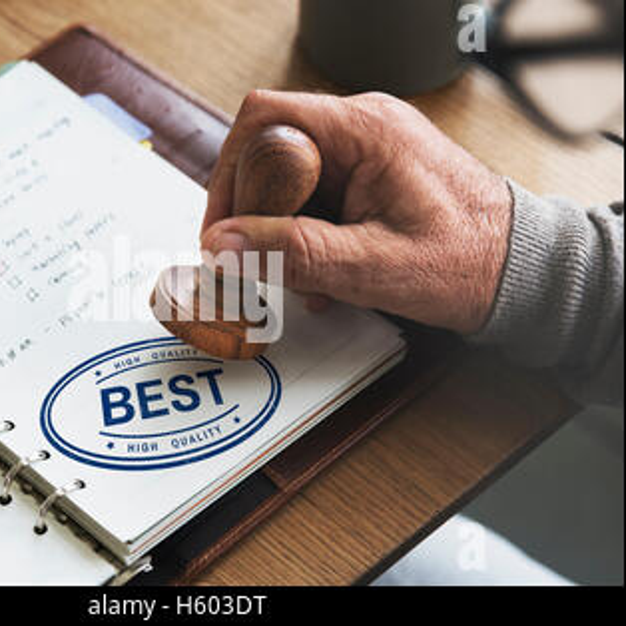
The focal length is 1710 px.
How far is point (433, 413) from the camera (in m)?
0.614
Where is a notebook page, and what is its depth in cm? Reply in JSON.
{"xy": [50, 310], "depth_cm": 60.8}
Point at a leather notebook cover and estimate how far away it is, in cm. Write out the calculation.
Position in the image: (198, 158)
Edges: (86, 26), (302, 485)
Apparent span = sqrt((302 - 86)^2 + (485 - 26)^2) = 507 px
Actual span: about 18.3 cm
Depth = focal length * actual span / apparent span = 1710 * 18.3 / 507 = 61.7 cm
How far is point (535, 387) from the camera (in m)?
0.621
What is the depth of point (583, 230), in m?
0.609
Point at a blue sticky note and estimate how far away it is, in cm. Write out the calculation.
Position in the image: (118, 116)
Edges: (84, 96), (148, 138)
Apparent span = sqrt((148 - 84)^2 + (138 - 96)^2) = 77 px
Actual span: about 3.0 cm
Depth = focal length * actual span / apparent span = 1710 * 3.0 / 77 = 66.6 cm
